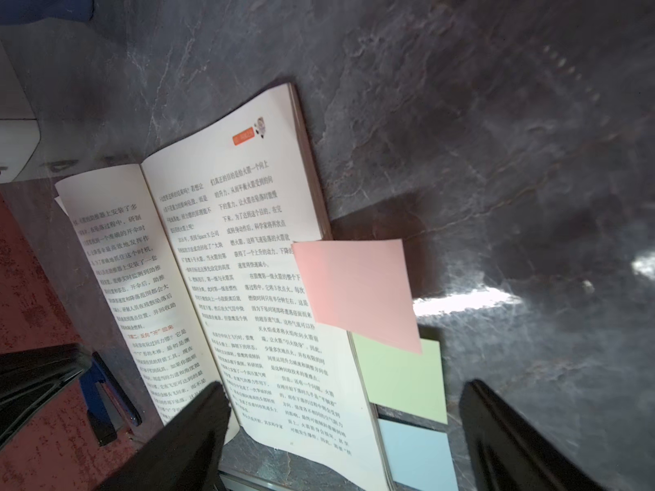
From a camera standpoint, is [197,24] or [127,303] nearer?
[197,24]

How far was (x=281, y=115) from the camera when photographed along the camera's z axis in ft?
0.494

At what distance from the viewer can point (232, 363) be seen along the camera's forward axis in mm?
261

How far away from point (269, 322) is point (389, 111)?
0.162 meters

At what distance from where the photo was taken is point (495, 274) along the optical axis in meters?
0.118

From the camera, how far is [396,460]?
190 mm

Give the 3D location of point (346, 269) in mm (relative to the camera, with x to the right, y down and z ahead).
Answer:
(11, 12, 154)

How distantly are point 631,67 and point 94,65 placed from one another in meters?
0.348

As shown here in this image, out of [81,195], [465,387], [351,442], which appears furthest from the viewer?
[81,195]

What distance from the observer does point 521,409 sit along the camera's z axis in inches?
5.14

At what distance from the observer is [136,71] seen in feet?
0.704

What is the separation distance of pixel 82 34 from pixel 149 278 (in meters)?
0.199

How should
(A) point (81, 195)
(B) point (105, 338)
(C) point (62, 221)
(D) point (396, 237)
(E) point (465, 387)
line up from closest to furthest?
(E) point (465, 387)
(D) point (396, 237)
(A) point (81, 195)
(C) point (62, 221)
(B) point (105, 338)

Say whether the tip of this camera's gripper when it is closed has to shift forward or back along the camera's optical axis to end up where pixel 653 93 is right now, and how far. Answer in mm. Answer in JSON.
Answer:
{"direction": "back", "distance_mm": 18}

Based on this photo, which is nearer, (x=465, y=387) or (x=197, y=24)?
(x=465, y=387)

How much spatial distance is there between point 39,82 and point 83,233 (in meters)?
0.208

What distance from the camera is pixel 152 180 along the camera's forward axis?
0.793 ft

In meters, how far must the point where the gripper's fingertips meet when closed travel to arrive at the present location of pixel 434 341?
0.072

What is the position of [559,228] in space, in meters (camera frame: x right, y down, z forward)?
(0.089, -0.006, 0.100)

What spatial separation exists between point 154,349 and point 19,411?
0.326 feet

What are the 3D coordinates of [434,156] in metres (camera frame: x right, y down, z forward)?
(0.047, -0.036, 0.117)

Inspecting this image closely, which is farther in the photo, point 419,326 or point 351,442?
point 351,442

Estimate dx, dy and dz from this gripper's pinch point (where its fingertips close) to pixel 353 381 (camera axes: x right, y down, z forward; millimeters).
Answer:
(12, 35, 89)

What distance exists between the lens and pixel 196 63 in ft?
0.584

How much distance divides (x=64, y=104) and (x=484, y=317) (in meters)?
0.427

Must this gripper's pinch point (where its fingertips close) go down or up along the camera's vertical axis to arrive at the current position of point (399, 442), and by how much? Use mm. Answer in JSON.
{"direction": "down", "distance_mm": 73}

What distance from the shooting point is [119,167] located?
0.778 feet
